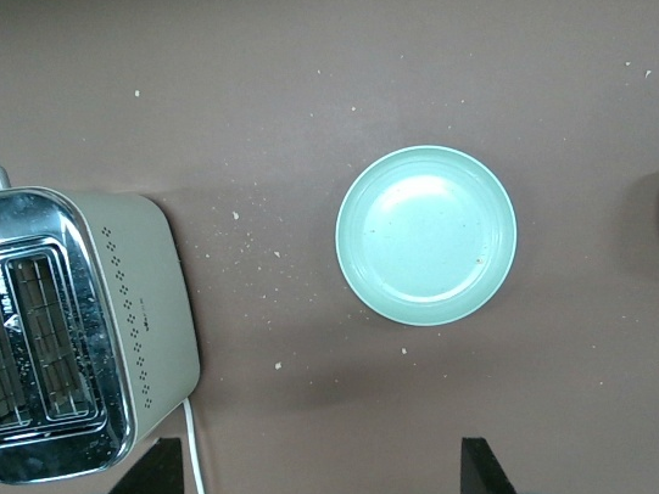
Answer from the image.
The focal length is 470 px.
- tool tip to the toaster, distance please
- About 30.7 cm
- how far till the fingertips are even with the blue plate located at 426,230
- About 38.5 cm
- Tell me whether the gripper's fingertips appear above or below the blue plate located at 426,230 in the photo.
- Below
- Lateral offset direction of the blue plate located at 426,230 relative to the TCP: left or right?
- Right
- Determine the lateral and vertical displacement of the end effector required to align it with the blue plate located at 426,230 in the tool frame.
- Right 9.4 cm / up 7.3 cm
